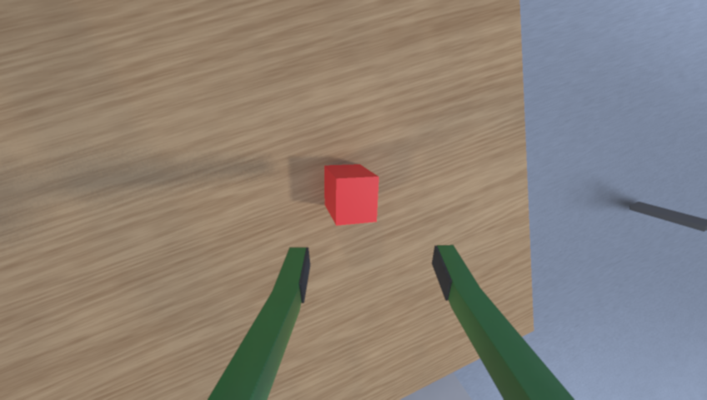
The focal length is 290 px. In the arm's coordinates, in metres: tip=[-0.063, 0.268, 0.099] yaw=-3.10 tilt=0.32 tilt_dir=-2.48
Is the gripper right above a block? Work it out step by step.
Block: pixel (351, 193)
Where the gripper would land: (338, 206)
Error right in the picture ≈ 0.009 m
Error up in the picture ≈ 0.009 m
Picture right, in the arm's axes = (cos(yaw), sin(yaw)) = (cos(-3.10), sin(-3.10)) = (-0.999, -0.042)
Picture up, in the arm's axes = (-sin(yaw), cos(yaw)) = (0.042, -0.999)
Move = error right × picture right + error up × picture up = 0.009 × (-0.999, -0.042) + 0.009 × (0.042, -0.999) = (-0.009, -0.009) m
Goal = tip + move = (-0.063, 0.268) + (-0.009, -0.009) = (-0.072, 0.259) m
Length of the move = √((-0.009)² + (-0.009)²) = 0.013 m
Lined up (within 0.02 m)? 0.013 < 0.02, so yes
